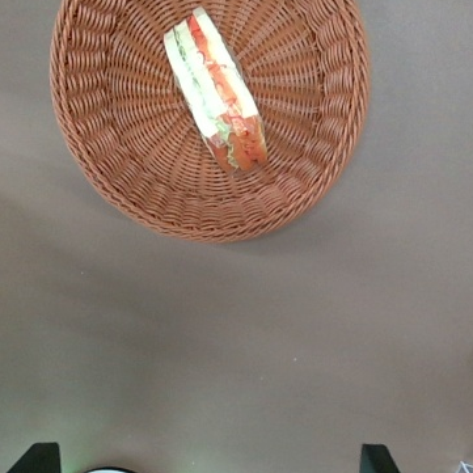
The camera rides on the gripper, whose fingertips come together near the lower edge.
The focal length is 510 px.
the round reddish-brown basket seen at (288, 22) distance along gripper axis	35.9 centimetres
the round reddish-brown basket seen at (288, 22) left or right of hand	right
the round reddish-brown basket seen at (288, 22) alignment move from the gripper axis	right by 4.8 centimetres and up by 24.7 centimetres
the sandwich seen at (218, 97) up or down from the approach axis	up
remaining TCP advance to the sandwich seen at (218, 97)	27.3 centimetres
